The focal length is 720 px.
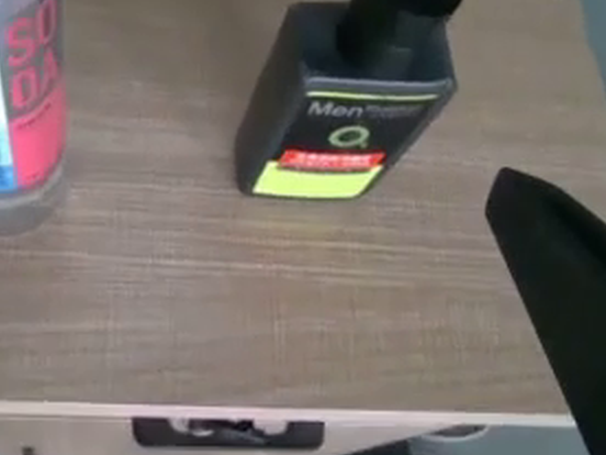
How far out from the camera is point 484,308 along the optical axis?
36.7 centimetres

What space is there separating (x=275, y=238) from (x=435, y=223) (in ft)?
0.275

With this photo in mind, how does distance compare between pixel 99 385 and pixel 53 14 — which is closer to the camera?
pixel 53 14

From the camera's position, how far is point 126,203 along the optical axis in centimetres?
32.9

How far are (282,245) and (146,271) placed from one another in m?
0.068

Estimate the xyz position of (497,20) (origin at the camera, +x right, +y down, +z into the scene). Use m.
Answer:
(0.107, -0.119, 0.439)

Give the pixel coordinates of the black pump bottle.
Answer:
[348,84]

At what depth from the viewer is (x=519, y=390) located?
35.6cm

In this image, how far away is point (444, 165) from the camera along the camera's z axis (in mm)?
391

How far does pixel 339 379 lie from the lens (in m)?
0.330

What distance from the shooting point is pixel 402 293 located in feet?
1.170

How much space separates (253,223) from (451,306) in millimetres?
103

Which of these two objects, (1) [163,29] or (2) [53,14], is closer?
(2) [53,14]

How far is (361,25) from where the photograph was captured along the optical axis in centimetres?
25.0

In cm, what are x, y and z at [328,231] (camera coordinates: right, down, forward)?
(1.0, 0.1, 35.7)

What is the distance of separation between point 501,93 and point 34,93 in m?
0.280

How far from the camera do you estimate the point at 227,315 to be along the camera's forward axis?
325 mm

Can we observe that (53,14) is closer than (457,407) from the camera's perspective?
Yes
